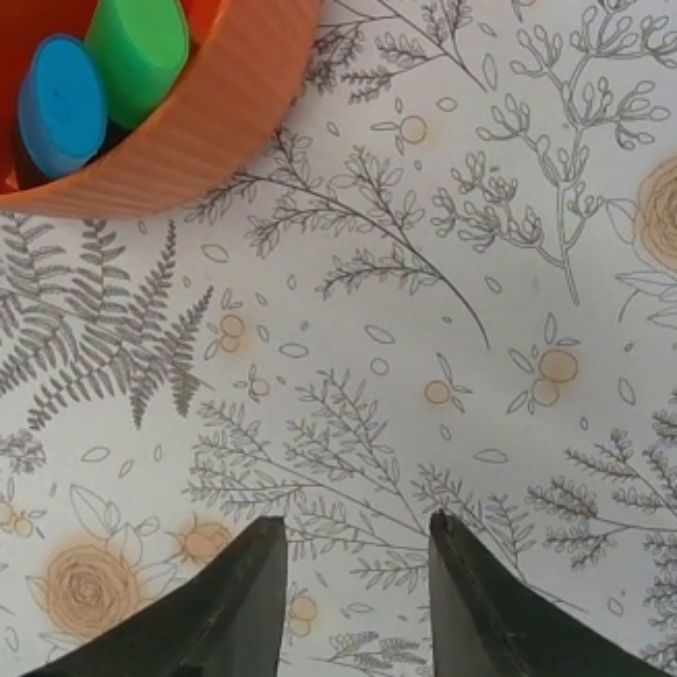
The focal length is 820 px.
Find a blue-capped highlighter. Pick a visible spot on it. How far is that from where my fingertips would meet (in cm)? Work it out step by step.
Where the fingertips would meet: at (355, 534), depth ≈ 14.9 cm
Blue-capped highlighter: at (61, 100), depth ≈ 17.4 cm
Ahead = object depth - fingertip depth = 17.4 - 14.9 = 2.5 cm
Right of the fingertips ≈ -6.4 cm
Down from the fingertips ≈ -9.0 cm
Total distance = √(ahead² + right² + down²) = √(2.5² + (-6.4)² + (-9.0)²) = 11.3 cm
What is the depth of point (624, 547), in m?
0.284
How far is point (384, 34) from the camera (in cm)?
27.2
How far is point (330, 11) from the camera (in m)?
0.274
